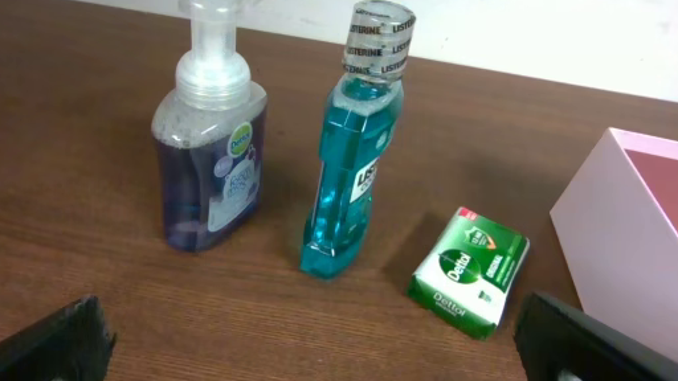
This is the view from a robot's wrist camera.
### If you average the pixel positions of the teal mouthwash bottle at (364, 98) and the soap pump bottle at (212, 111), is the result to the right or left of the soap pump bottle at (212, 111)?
right

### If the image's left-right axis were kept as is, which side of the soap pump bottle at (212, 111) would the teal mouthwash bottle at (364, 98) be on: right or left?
right

